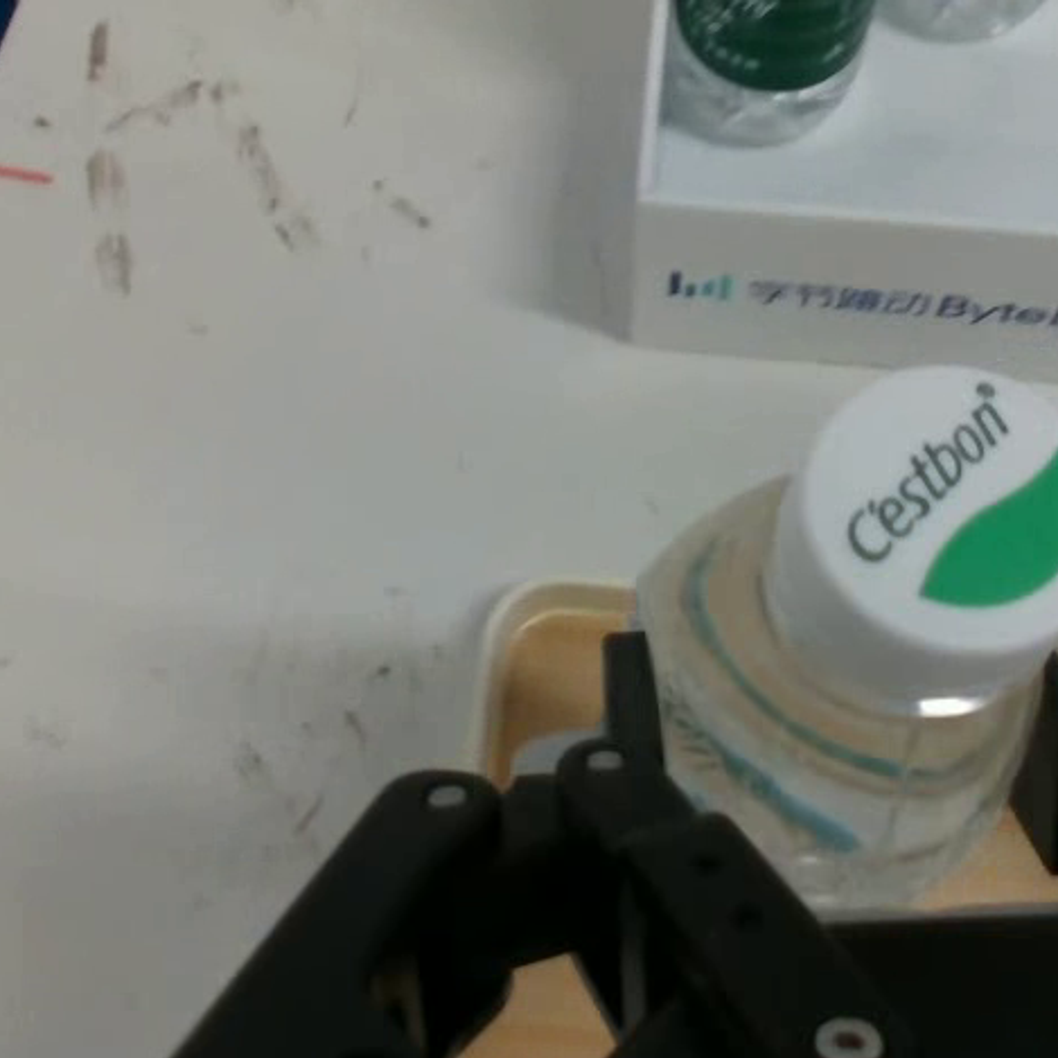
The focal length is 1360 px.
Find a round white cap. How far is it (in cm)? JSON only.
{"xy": [944, 547], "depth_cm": 14.1}
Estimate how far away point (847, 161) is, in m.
0.435
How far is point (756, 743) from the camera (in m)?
0.167
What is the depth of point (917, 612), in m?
0.139
